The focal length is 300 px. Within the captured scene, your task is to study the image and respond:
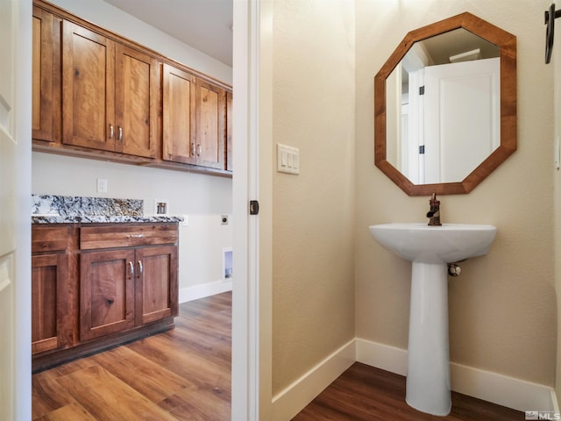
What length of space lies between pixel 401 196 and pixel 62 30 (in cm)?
240

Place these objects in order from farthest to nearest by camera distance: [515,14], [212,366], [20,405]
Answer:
[212,366] > [515,14] > [20,405]

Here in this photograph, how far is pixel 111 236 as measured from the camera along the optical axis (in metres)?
2.04

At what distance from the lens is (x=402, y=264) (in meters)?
1.70

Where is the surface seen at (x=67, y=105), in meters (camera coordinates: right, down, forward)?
(-1.42, -0.70, 2.01)

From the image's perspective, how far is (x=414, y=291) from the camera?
55.6 inches

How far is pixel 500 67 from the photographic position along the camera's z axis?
1.43 metres

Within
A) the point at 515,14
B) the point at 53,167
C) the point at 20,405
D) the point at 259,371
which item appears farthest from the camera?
the point at 53,167

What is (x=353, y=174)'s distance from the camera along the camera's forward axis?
72.2 inches

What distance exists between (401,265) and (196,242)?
219 centimetres

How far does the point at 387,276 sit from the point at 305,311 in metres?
0.60

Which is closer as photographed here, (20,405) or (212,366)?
(20,405)

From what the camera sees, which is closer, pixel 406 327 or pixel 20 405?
pixel 20 405

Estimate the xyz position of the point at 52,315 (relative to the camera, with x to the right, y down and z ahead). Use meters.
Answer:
(-1.32, 0.60, 1.74)

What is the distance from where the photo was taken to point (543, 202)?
1.34 metres

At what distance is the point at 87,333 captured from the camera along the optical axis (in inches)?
74.2

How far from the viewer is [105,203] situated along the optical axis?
8.17 feet

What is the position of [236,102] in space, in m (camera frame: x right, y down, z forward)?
(-0.17, -0.43, 1.19)

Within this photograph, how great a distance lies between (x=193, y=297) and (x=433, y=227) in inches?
102

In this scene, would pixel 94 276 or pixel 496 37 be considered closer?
pixel 496 37

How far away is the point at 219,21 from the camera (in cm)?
273

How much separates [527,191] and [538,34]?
71 centimetres

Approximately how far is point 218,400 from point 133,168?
2.04m
